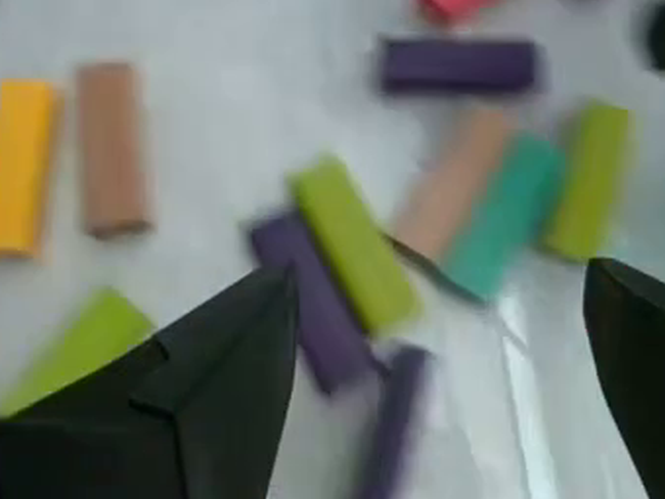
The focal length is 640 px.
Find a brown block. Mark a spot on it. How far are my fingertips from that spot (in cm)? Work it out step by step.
Where the fingertips would meet: pixel (437, 292), depth ≈ 10.9 cm
Brown block: pixel (110, 114), depth ≈ 27.0 cm
Forward = object depth − fingertip depth = 27.0 − 10.9 = 16.1 cm
Right of the fingertips ≈ -12.3 cm
Down from the fingertips ≈ -4.8 cm
Straight-line distance = √(forward² + right² + down²) = √(16.1² + (-12.3)² + (-4.8)²) = 20.8 cm
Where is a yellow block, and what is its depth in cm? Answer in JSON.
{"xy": [10, 190], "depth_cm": 25.5}
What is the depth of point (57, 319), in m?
0.254
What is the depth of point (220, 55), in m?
0.301
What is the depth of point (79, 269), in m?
0.261
